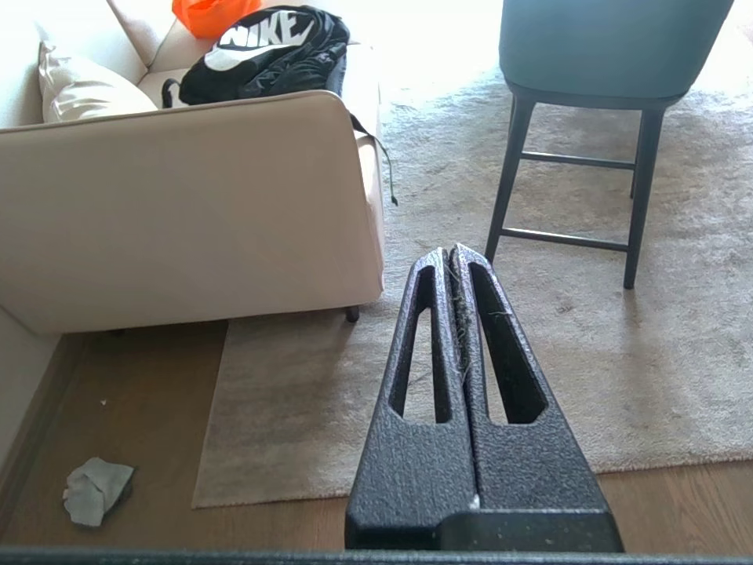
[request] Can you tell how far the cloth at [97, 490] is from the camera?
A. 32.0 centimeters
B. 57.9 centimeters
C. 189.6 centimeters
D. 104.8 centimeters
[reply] D
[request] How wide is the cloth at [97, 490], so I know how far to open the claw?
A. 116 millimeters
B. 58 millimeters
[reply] A
